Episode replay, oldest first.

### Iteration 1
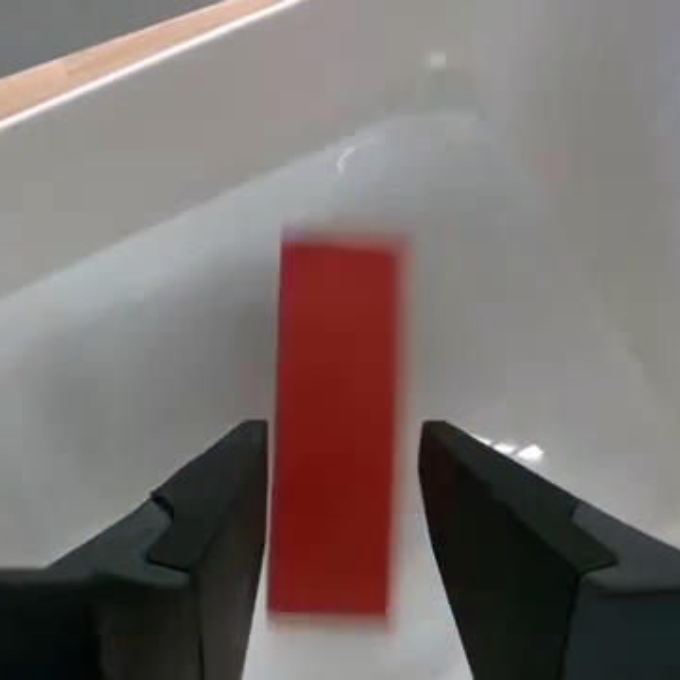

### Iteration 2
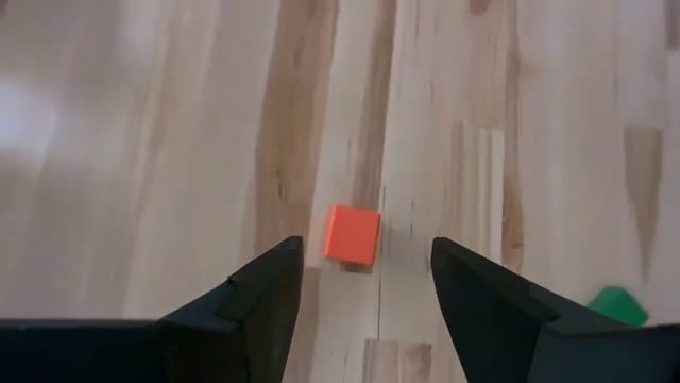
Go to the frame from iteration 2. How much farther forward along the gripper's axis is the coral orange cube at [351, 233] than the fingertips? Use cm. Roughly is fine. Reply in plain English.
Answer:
In the gripper's forward direction, the gap from the tips to the coral orange cube at [351, 233] measures 9 centimeters.
